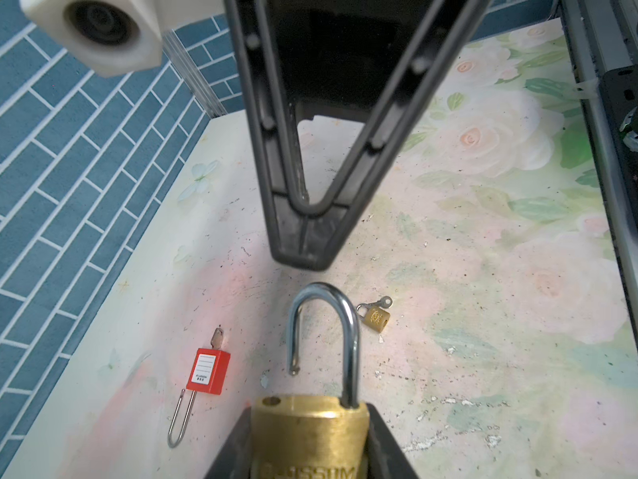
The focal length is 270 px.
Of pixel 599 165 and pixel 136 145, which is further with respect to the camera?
pixel 136 145

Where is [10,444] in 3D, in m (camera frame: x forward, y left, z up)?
(0.387, 0.505, -0.311)

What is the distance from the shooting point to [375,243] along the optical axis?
1.096ft

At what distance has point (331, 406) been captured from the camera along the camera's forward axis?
0.08 meters

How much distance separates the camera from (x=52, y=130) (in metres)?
0.46

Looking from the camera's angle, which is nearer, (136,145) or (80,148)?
(80,148)

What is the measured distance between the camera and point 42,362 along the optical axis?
0.43m

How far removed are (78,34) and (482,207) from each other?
0.34 meters

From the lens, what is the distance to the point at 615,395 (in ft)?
0.64

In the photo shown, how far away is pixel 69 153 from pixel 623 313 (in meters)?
0.76

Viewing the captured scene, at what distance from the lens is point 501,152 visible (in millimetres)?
339

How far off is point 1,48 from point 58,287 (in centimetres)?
35.4

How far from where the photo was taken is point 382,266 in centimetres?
31.3

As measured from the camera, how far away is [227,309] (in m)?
0.36

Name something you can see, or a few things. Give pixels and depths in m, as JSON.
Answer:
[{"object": "large brass padlock", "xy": [310, 439], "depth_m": 0.072}, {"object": "small brass padlock", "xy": [375, 318], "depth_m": 0.277}, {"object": "red padlock", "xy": [208, 371], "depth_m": 0.300}]

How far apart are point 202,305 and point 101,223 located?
31.3cm

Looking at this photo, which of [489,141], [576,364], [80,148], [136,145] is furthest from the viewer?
[136,145]

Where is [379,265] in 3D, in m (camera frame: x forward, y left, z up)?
(0.316, -0.069, -0.030)
